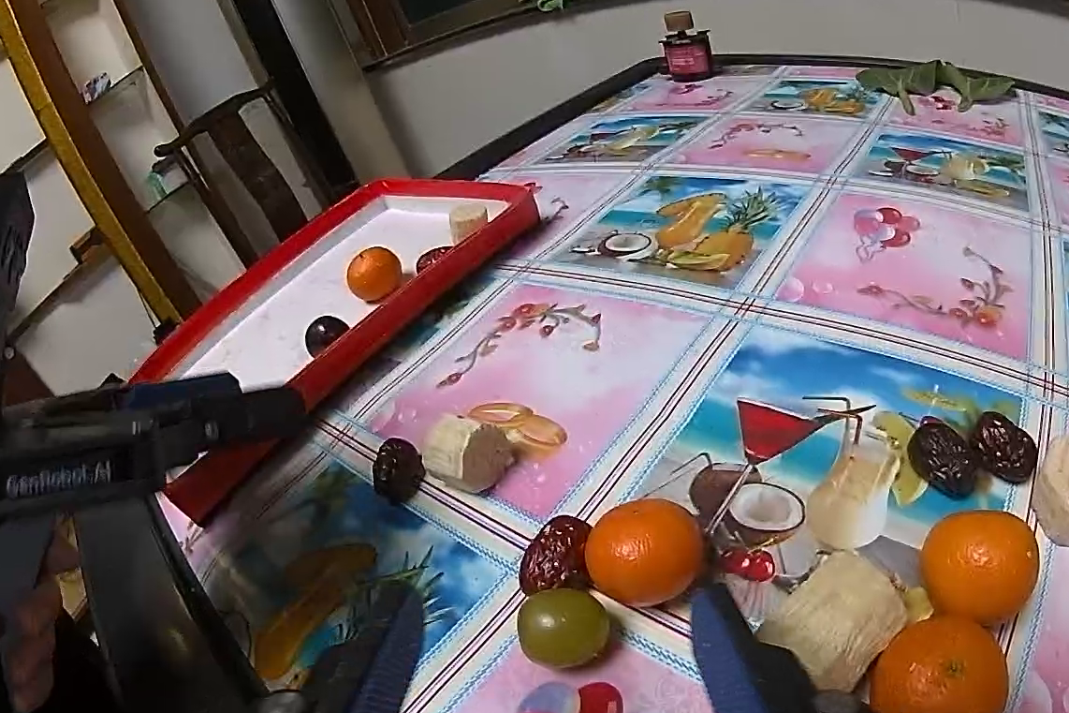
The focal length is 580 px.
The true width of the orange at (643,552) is 3.5 centimetres.
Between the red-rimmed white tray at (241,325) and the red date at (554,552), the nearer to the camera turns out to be the red date.
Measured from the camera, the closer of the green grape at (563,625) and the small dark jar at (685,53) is the green grape.
